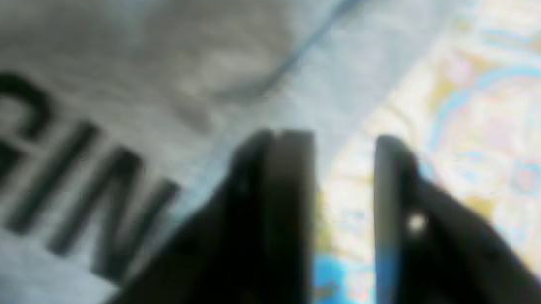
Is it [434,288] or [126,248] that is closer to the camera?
[434,288]

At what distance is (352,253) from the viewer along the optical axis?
0.20 m

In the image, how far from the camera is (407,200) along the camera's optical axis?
91 mm

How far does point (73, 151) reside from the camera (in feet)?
0.63

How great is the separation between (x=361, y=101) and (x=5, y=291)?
13.9 centimetres

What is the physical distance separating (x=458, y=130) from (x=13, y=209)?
0.524ft

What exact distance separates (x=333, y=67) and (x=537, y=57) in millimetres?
80

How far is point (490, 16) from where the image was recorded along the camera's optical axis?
20.0 cm

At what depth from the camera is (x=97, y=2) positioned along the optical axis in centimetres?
19.3

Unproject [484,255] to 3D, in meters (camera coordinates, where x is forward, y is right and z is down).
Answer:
(0.077, 0.032, 0.015)

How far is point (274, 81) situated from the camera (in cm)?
19.6

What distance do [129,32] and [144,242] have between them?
0.07 meters

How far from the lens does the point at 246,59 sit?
196 mm

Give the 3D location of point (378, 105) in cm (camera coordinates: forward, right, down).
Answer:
(19.8, 4.0, -1.7)

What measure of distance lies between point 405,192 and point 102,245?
5.17 inches

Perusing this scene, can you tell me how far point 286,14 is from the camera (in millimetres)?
196

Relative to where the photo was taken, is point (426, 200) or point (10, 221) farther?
point (10, 221)

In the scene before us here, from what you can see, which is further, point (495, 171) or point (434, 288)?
point (495, 171)

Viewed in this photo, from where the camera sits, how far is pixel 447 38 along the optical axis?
0.20m

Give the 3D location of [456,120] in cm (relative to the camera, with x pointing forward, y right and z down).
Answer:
(19.9, 7.1, -1.2)

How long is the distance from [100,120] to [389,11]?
109mm
